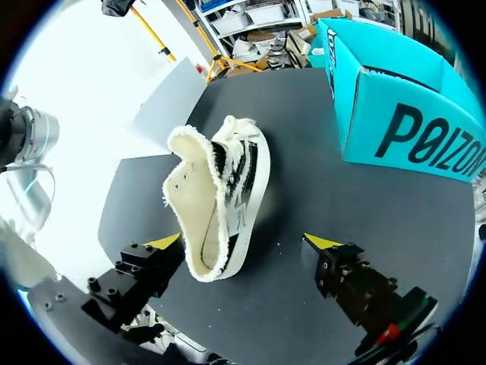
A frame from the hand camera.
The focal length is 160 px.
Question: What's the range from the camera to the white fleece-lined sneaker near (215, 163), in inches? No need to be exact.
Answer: 6 in

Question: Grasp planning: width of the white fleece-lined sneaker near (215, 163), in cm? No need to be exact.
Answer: 13 cm

